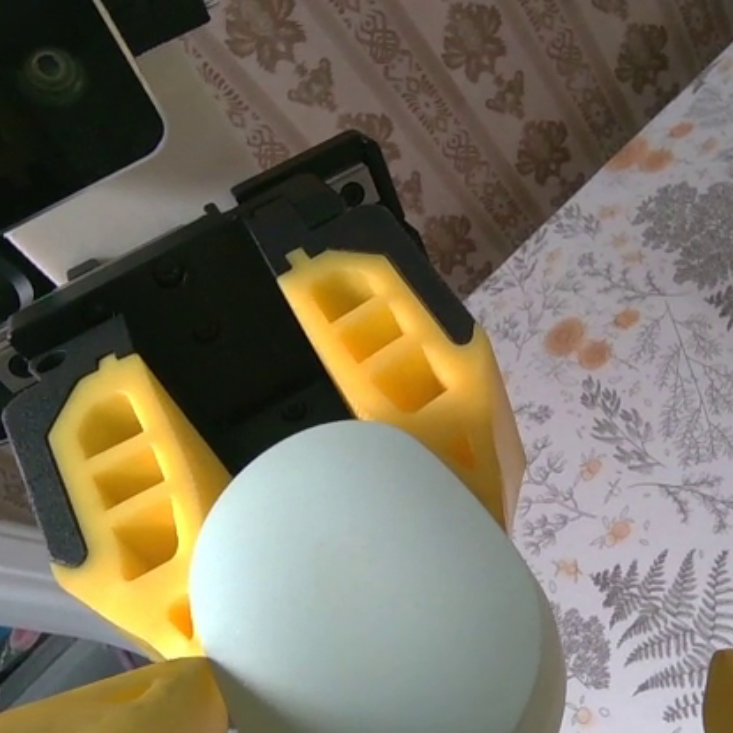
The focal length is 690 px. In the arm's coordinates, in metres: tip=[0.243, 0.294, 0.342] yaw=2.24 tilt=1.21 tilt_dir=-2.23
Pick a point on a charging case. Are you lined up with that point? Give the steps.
Charging case: at (366, 619)
Spot straight below the gripper: (466, 686)
Gap right in the picture ≈ 0.000 m
Gap up in the picture ≈ 0.001 m
Picture right, in the arm's axes = (cos(yaw), sin(yaw)) = (cos(2.24), sin(2.24)) = (-0.620, 0.784)
Picture up, in the arm's axes = (-sin(yaw), cos(yaw)) = (-0.784, -0.620)
Move = gap right × picture right + gap up × picture up = 0.000 × (-0.620, 0.784) + 0.001 × (-0.784, -0.620) = (-0.001, -0.001) m
Goal = tip + move = (0.243, 0.294) + (-0.001, -0.001) = (0.242, 0.293) m
Distance to move = √((-0.001)² + (-0.001)²) = 0.001 m
Lined up (within 0.02 m)? 0.001 < 0.02, so yes
